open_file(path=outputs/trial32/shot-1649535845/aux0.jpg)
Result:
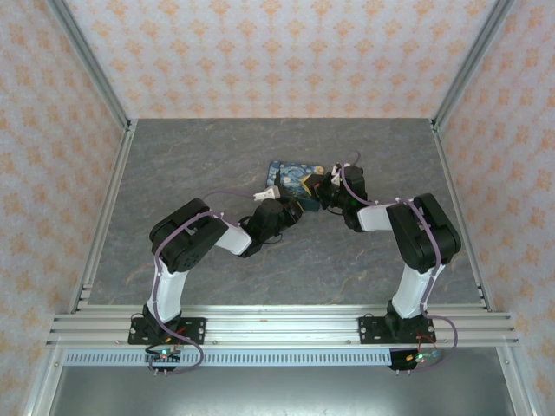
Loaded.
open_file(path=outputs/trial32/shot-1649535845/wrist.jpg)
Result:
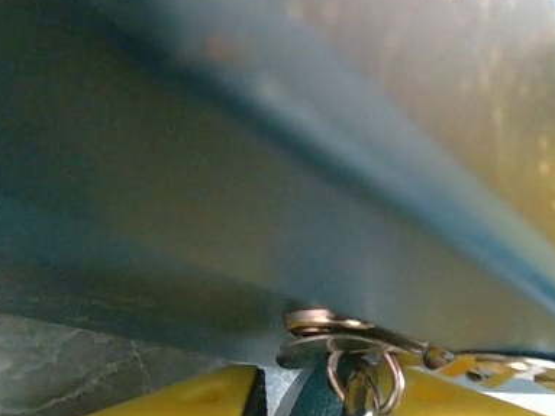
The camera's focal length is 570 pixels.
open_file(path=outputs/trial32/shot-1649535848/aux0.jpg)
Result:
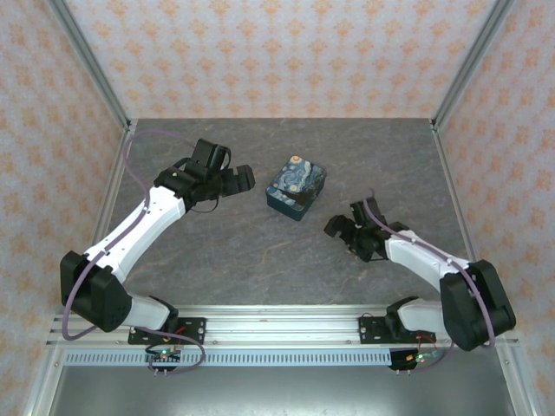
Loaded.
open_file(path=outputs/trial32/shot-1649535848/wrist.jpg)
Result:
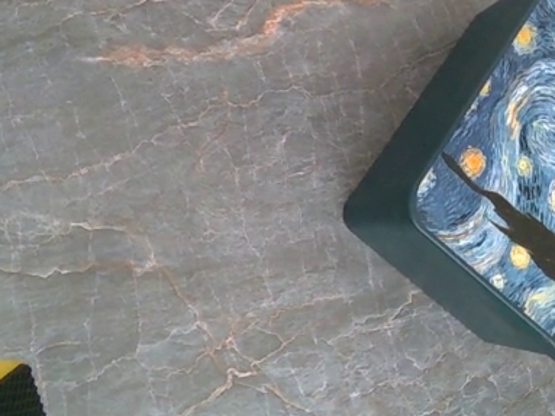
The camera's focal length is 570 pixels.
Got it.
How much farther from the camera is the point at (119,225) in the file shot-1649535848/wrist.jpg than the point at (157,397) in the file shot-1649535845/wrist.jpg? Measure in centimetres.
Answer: 19.4 cm.
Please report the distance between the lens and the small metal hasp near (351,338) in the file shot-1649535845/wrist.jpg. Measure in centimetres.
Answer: Roughly 7.0 cm.
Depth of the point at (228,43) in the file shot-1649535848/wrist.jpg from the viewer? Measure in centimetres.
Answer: Roughly 29.4 cm.
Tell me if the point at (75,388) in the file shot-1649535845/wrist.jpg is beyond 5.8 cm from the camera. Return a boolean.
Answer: True
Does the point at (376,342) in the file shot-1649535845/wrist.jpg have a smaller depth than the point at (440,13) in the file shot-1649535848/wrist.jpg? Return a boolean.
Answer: True
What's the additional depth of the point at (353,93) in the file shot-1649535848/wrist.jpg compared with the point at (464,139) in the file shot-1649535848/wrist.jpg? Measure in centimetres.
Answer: Roughly 7.0 cm.
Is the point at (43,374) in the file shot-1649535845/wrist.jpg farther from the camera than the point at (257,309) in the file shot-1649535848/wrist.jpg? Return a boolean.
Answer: False
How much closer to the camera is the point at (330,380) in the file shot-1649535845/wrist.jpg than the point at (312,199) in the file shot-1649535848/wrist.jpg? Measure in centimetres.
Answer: 22.5 cm.
